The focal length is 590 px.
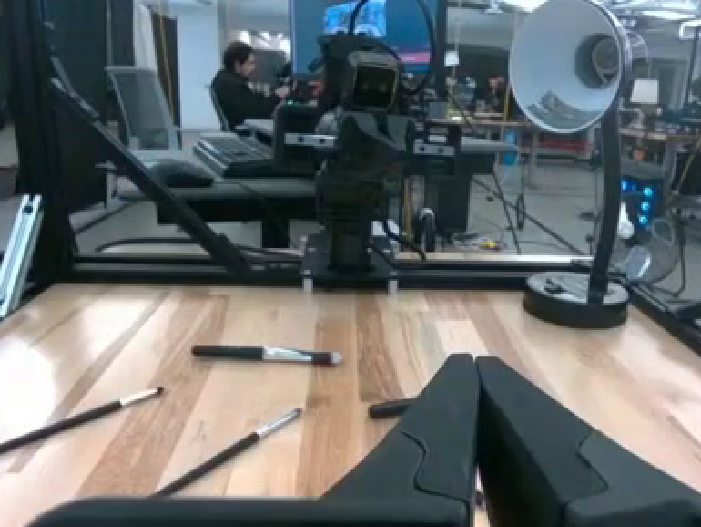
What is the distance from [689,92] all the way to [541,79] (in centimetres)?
457.4

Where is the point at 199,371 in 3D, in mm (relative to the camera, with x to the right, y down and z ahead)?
(-132, 96, 543)

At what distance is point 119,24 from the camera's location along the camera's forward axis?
13.433 feet

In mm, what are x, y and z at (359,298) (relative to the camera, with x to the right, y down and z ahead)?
(13, 43, 728)

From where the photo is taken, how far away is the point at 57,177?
726 millimetres

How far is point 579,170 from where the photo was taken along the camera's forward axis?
532.7cm

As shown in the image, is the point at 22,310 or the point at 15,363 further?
the point at 22,310

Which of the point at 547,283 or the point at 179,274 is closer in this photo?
the point at 547,283

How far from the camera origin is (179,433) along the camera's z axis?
446 mm

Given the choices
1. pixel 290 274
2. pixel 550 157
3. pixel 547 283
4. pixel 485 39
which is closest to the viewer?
pixel 547 283

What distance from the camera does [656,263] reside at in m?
3.30

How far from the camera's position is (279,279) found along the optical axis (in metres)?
0.76

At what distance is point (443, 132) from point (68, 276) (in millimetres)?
492

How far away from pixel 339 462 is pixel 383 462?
36.3 cm

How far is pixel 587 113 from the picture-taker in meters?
0.59

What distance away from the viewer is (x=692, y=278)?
11.453 feet

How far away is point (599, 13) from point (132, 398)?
21.49 inches

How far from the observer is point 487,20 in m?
4.73

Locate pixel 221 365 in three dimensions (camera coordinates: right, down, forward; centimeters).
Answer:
(-11.5, 9.3, 55.1)

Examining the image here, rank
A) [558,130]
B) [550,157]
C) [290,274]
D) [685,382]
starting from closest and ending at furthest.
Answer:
[685,382], [558,130], [290,274], [550,157]

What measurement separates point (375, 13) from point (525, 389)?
1.11 meters

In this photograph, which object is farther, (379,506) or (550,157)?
(550,157)

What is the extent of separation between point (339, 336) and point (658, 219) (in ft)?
11.58
